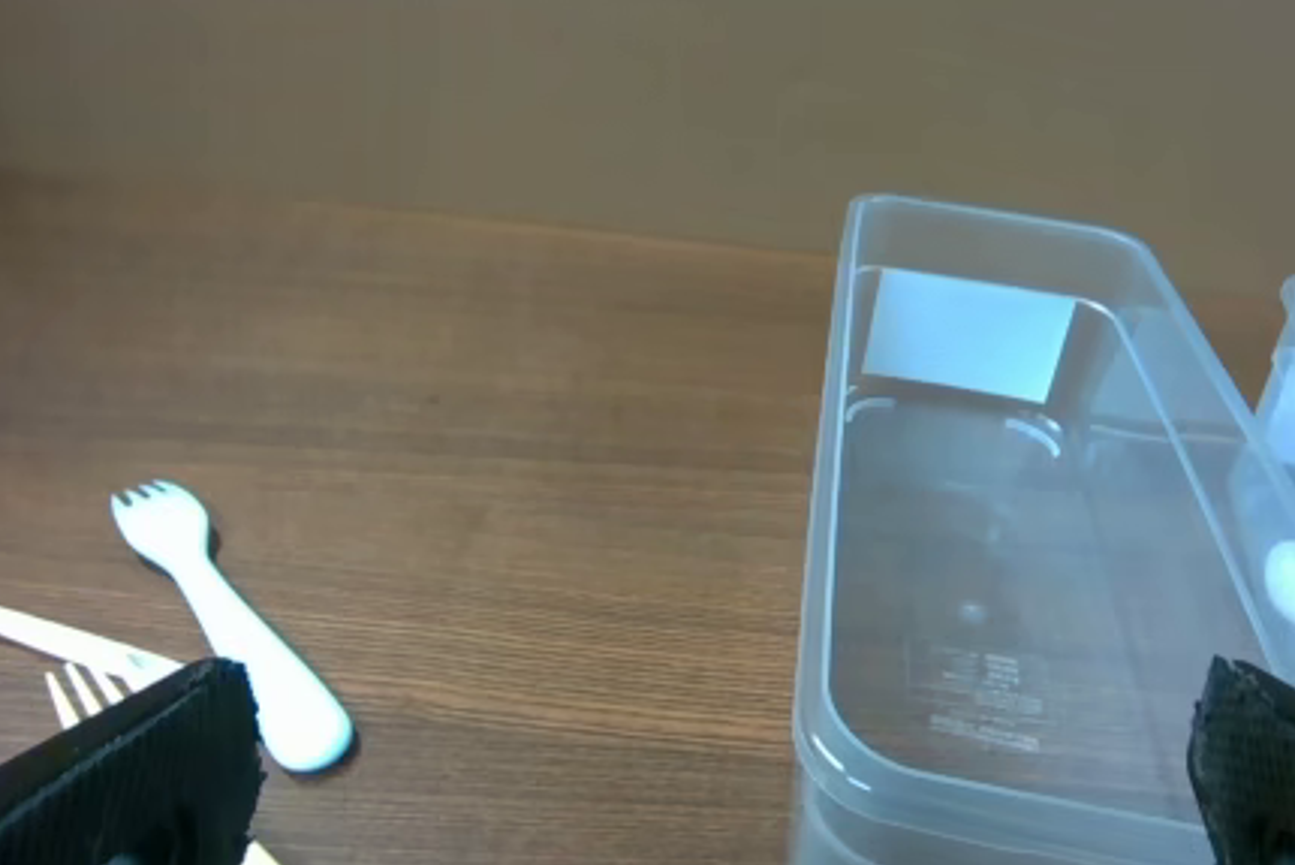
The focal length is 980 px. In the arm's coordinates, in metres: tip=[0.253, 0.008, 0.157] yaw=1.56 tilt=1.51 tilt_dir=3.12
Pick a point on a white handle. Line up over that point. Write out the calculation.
White handle: at (302, 718)
Going straight down, the gripper lands: below the image
Offset right in the image ≈ -0.105 m
Offset up in the image ≈ 0.127 m
Image right, in the arm's axes = (cos(yaw), sin(yaw)) = (cos(1.56), sin(1.56)) = (0.011, 1.000)
Image up, in the arm's axes = (-sin(yaw), cos(yaw)) = (-1.000, 0.011)
Move = offset right × image right + offset up × image up = -0.105 × (0.011, 1.000) + 0.127 × (-1.000, 0.011) = (-0.128, -0.104) m
New position = tip + move = (0.253, 0.008) + (-0.128, -0.104) = (0.125, -0.096) m
Length of the move = √((-0.128)² + (-0.104)²) = 0.165 m
Lined up already (within 0.02 m)? 0.165 ≥ 0.02, so no
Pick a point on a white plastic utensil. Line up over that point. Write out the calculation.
White plastic utensil: at (164, 522)
Going straight down, the gripper lands: below the image
Offset right in the image ≈ -0.184 m
Offset up in the image ≈ 0.205 m
Image right, in the arm's axes = (cos(yaw), sin(yaw)) = (cos(1.56), sin(1.56)) = (0.011, 1.000)
Image up, in the arm's axes = (-sin(yaw), cos(yaw)) = (-1.000, 0.011)
Move = offset right × image right + offset up × image up = -0.184 × (0.011, 1.000) + 0.205 × (-1.000, 0.011) = (-0.207, -0.182) m
New position = tip + move = (0.253, 0.008) + (-0.207, -0.182) = (0.046, -0.174) m
Length of the move = √((-0.207)² + (-0.182)²) = 0.276 m
Lined up already (within 0.02 m)? 0.276 ≥ 0.02, so no
